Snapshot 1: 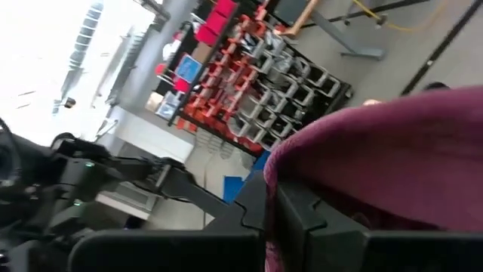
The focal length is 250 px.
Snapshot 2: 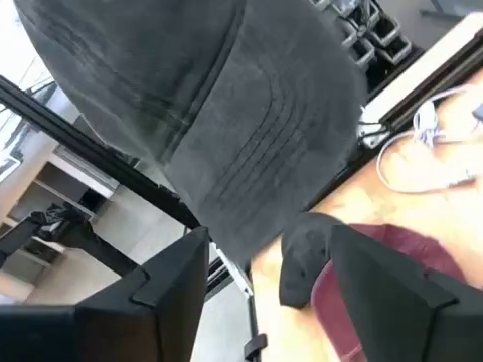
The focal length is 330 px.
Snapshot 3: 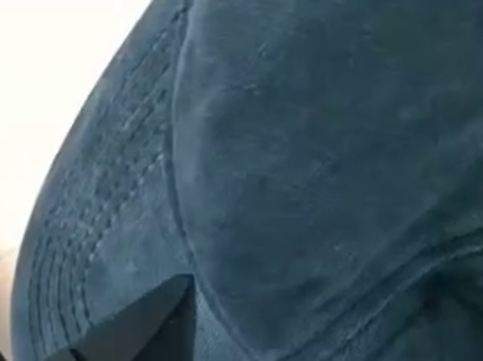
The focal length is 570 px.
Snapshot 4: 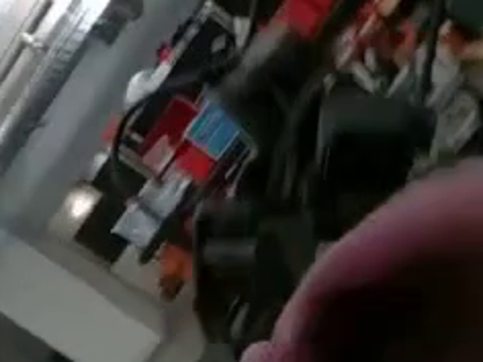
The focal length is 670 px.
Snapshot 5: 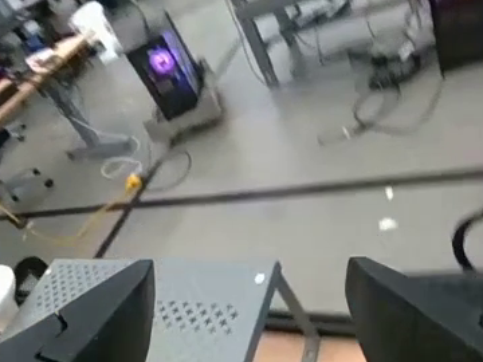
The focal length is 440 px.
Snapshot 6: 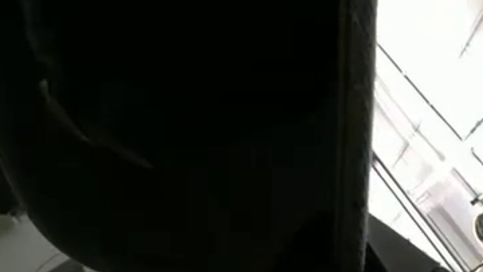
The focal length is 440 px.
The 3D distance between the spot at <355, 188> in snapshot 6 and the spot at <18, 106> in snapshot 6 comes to fourteen centimetres.
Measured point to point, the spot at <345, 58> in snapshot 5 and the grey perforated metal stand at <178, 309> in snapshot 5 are two hundred sixty centimetres apart.
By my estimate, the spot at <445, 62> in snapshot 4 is two hundred twenty-three centimetres from the camera.
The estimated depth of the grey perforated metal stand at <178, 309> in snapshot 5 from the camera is forty centimetres.
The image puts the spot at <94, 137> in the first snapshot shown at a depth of four hundred seventy-eight centimetres.
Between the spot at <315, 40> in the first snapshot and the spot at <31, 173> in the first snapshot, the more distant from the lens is the spot at <315, 40> in the first snapshot.
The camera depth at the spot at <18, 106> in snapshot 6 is seventeen centimetres.
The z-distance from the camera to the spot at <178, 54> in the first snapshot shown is four hundred eight centimetres.
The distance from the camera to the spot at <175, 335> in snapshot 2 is seven centimetres.
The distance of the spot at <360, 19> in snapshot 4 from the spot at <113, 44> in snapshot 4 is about three hundred seventeen centimetres.
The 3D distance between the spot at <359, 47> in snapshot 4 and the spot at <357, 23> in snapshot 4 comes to eight centimetres.
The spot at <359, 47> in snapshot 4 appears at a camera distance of two hundred twenty-two centimetres.
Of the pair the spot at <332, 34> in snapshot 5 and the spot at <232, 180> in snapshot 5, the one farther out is the spot at <332, 34> in snapshot 5.
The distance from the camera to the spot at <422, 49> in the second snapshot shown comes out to two hundred fourteen centimetres.
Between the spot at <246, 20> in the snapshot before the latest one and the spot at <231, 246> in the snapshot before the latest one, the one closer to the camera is the spot at <231, 246> in the snapshot before the latest one.
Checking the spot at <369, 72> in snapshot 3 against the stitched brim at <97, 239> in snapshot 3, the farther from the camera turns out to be the stitched brim at <97, 239> in snapshot 3.
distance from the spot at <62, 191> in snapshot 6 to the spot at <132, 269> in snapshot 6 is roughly four centimetres
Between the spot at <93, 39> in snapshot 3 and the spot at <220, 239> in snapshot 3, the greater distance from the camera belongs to the spot at <93, 39> in snapshot 3.
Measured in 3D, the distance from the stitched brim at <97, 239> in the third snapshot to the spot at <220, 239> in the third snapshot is three centimetres.
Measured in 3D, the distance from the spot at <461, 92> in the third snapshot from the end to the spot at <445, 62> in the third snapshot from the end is eleven centimetres.
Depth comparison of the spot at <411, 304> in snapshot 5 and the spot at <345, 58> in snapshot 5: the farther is the spot at <345, 58> in snapshot 5.
